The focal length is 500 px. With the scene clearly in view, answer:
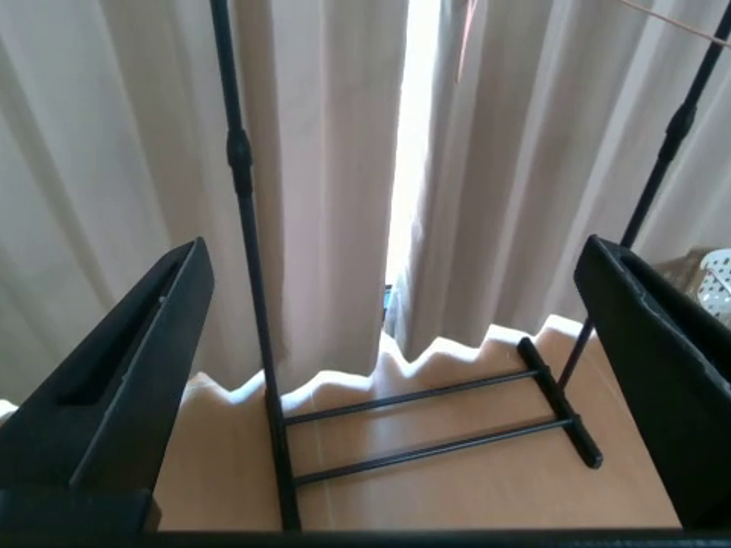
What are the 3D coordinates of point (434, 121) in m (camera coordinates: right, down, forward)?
(0.131, -0.292, 0.952)

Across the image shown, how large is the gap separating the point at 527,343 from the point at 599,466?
0.389 meters

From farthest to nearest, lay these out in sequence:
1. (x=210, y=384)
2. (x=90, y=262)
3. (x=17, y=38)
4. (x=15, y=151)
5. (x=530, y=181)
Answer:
(x=210, y=384)
(x=530, y=181)
(x=90, y=262)
(x=15, y=151)
(x=17, y=38)

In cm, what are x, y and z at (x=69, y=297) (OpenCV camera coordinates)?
(-63.9, 5.1, 106.4)

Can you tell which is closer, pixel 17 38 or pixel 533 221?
pixel 17 38

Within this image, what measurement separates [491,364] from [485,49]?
0.892 meters

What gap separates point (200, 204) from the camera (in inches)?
37.88

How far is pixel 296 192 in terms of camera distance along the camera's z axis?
38.02 inches

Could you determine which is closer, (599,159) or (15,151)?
(15,151)

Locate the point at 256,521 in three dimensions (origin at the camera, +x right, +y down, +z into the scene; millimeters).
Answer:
(-248, 562, 1124)

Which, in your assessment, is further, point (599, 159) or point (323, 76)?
point (599, 159)

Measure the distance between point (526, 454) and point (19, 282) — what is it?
1228 millimetres

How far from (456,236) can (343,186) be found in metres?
0.344

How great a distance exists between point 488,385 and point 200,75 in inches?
42.43

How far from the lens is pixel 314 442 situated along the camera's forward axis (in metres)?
1.271

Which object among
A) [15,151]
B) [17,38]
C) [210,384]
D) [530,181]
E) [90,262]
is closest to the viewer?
[17,38]

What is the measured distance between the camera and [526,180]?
1.146 meters

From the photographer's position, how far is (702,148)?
1.182m

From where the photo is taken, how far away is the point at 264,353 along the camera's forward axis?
977 mm

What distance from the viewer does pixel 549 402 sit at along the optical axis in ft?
4.522

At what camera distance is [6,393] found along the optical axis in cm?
123.2

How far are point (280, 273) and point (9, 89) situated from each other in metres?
0.553

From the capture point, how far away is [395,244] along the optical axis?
1186mm
